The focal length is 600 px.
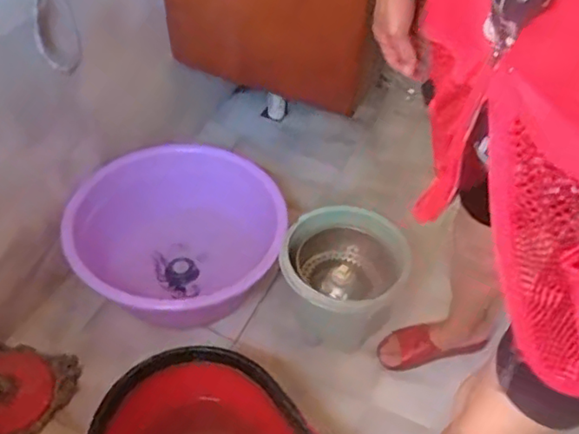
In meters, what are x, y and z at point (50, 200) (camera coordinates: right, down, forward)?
(-0.471, -0.033, 1.176)

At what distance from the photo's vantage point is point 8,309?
45.70 inches

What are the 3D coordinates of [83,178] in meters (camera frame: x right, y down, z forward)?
(-0.431, -0.081, 1.249)

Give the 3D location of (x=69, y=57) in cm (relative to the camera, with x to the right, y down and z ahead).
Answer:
(-39.3, -28.4, 106.4)

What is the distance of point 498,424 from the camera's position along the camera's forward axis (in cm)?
65.4

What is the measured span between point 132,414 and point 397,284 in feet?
1.780

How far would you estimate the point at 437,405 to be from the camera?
1196mm

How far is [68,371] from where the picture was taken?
1160 millimetres

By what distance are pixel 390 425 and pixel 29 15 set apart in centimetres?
97.0

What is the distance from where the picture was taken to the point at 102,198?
4.184 feet

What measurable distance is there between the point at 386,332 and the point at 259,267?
0.315 m

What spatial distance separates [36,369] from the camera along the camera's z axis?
1127 millimetres

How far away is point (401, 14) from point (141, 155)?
83.9 cm

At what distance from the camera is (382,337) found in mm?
1255

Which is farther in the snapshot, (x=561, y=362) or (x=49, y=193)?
(x=49, y=193)

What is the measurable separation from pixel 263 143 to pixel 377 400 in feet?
2.798

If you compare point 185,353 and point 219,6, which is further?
point 219,6

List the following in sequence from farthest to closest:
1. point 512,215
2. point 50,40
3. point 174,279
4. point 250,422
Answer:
point 174,279 → point 50,40 → point 250,422 → point 512,215

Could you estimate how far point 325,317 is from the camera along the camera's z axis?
127.2cm

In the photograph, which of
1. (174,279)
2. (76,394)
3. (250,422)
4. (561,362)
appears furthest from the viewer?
(174,279)

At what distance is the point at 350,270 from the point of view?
119.6cm

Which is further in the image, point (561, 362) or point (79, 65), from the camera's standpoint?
point (79, 65)

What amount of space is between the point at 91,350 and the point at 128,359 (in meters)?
0.076
